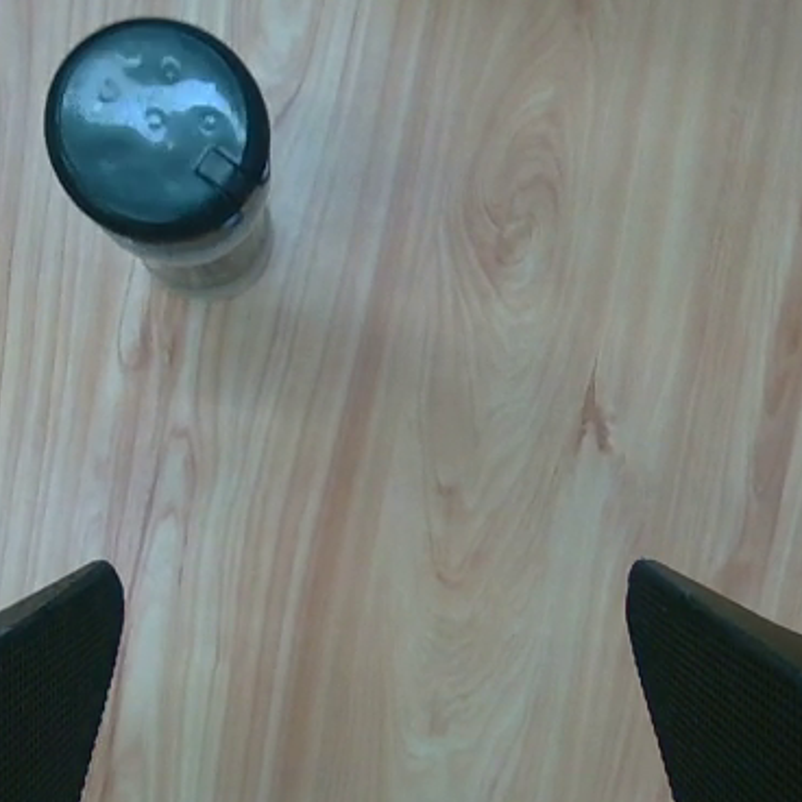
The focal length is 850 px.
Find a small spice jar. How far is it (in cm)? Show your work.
Location: (155, 112)
Endpoints: (51, 160), (269, 156)
Size in pixels = √((269 - 51)² + (160 - 156)²) = 218 px
Real size ≈ 3.9 cm
Distance = focal length · real size / size in pixels = 850 · 3.9 / 218 = 15.2 cm
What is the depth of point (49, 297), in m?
0.253
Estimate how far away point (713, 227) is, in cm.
27.3
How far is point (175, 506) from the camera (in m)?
0.262
